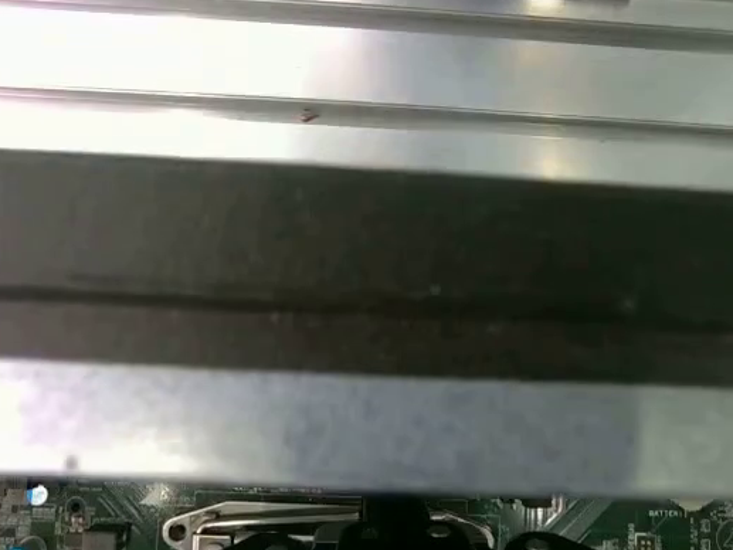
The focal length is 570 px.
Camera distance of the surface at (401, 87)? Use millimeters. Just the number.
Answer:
216
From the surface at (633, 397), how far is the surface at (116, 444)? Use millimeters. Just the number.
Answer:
99
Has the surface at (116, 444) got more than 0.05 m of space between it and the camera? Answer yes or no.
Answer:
yes
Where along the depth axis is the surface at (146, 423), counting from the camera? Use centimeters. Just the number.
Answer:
10.4
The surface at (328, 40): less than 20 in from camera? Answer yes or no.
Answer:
yes
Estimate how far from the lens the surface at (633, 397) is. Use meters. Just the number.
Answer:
0.110
